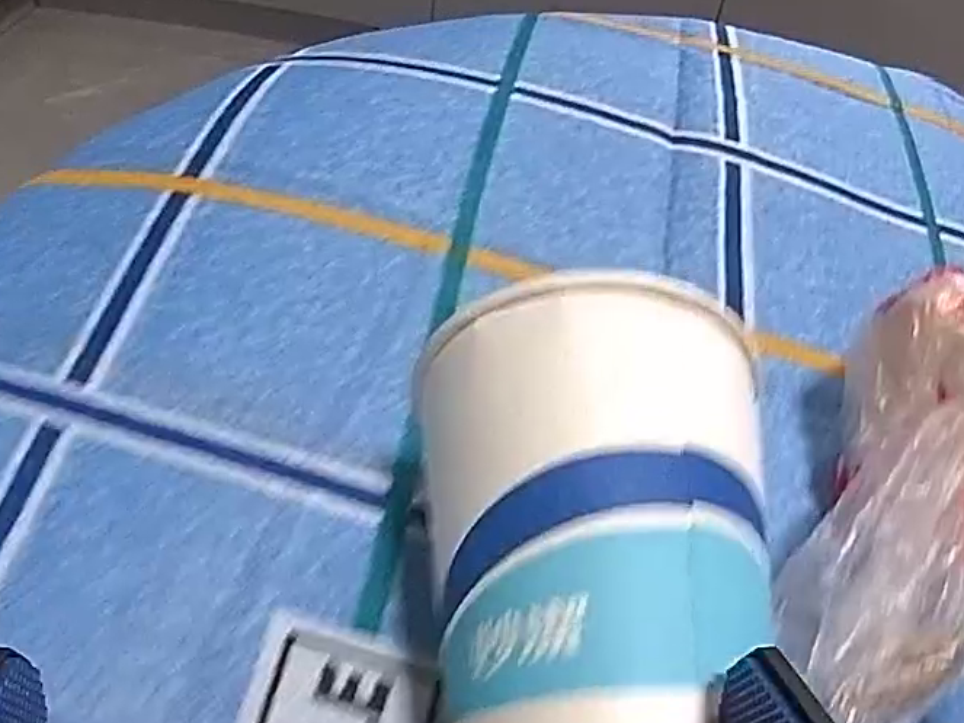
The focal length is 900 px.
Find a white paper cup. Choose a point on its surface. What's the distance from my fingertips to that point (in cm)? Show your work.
Where the fingertips would meet: pixel (378, 651), depth ≈ 13.1 cm
White paper cup: pixel (585, 408), depth ≈ 13.2 cm
Ahead = object depth − fingertip depth = 13.2 − 13.1 = 0.1 cm
Right of the fingertips ≈ 3.1 cm
Down from the fingertips ≈ -3.6 cm
Straight-line distance = √(ahead² + right² + down²) = √(0.1² + 3.1² + (-3.6)²) = 4.8 cm
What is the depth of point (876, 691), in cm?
14.0
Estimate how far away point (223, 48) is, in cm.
147.9
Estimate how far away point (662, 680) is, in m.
0.113
